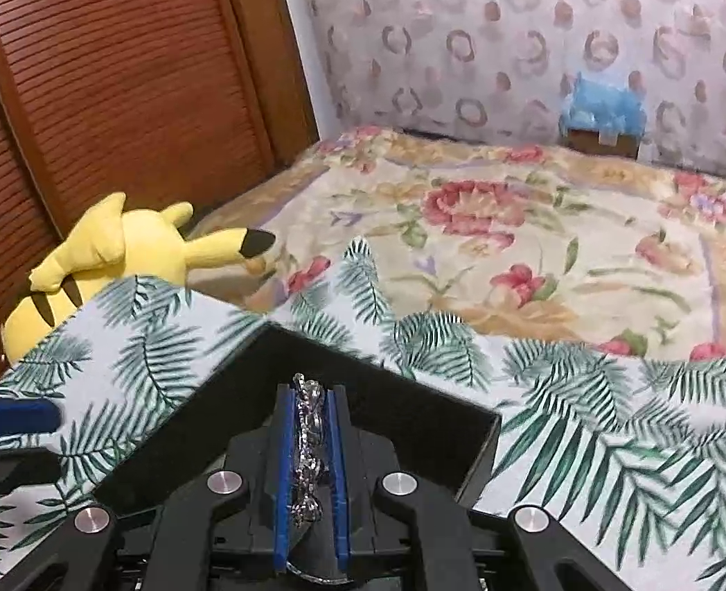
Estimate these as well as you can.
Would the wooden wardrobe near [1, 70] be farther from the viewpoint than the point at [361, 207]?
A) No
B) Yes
A
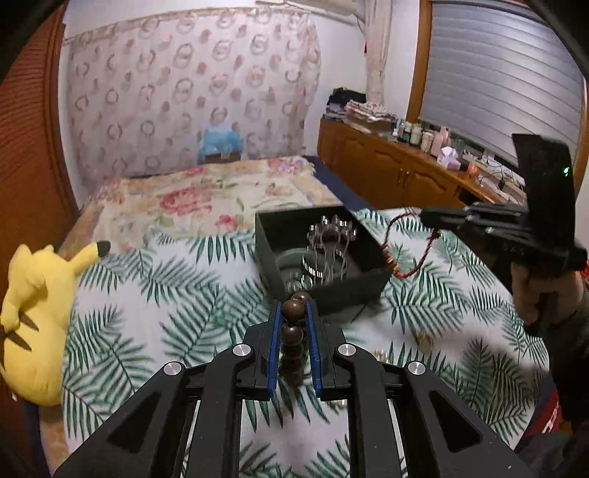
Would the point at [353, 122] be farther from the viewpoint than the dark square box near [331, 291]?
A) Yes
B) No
A
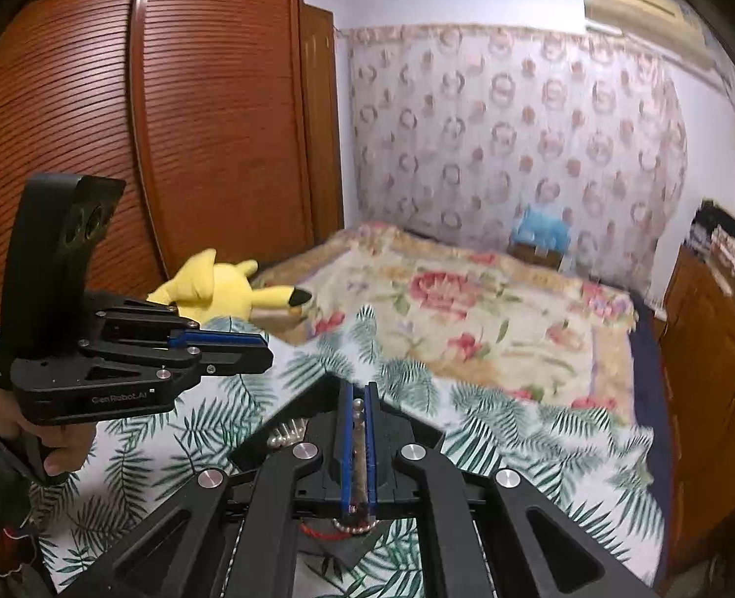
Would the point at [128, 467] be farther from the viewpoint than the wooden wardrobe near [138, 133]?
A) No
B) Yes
A
